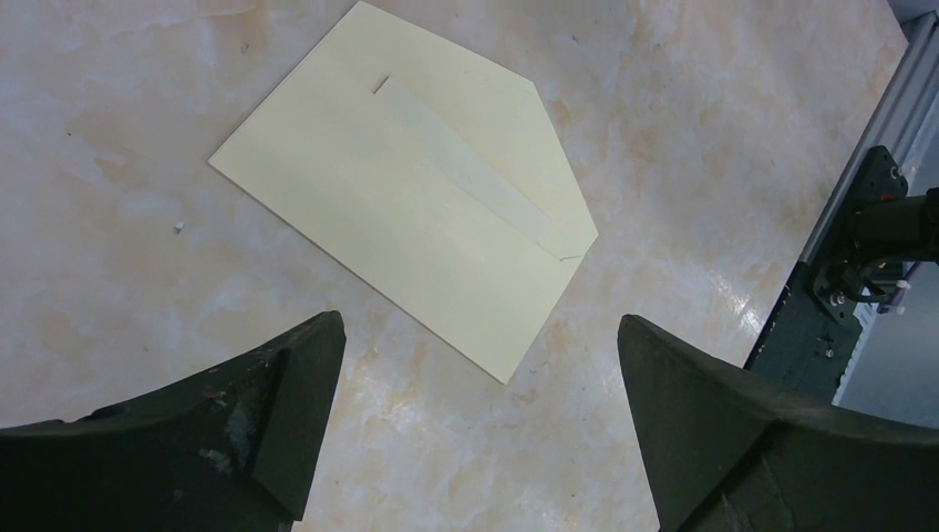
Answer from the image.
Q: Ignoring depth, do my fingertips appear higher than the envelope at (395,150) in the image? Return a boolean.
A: False
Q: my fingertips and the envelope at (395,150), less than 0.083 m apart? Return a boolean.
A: False
